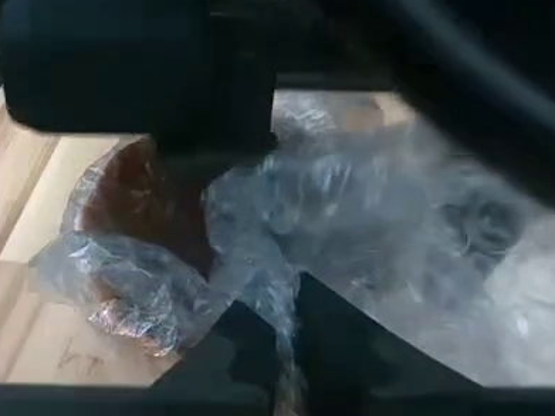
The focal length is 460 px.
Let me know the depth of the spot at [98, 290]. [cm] about 12.2 centimetres
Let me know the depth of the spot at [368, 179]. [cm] about 15.9 centimetres
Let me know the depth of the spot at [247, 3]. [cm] about 9.4 centimetres
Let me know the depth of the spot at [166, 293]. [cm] about 11.9 centimetres
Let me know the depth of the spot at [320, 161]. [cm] about 15.1 centimetres
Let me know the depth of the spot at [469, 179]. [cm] about 16.7 centimetres
